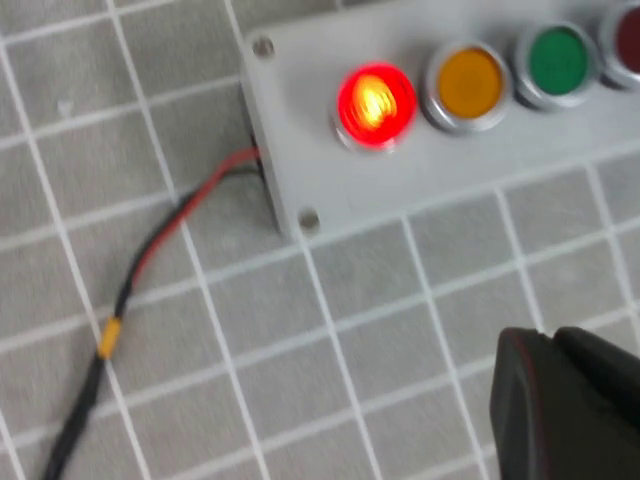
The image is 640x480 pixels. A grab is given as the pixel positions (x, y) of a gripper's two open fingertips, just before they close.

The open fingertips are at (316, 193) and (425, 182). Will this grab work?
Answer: No

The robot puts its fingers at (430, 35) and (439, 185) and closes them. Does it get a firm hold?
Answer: No

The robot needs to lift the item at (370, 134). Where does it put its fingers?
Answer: [[319, 61], [414, 167]]

